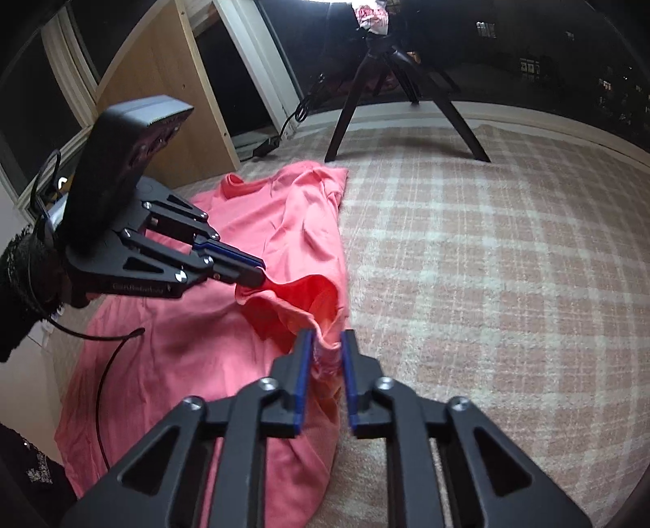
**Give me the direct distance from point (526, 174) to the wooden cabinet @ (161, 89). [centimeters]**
62cm.

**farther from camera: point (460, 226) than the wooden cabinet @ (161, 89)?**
Nope.

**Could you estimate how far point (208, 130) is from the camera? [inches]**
15in.

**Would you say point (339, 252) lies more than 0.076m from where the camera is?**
Yep.

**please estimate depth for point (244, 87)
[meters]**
0.37m.

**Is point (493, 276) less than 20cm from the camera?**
Yep.

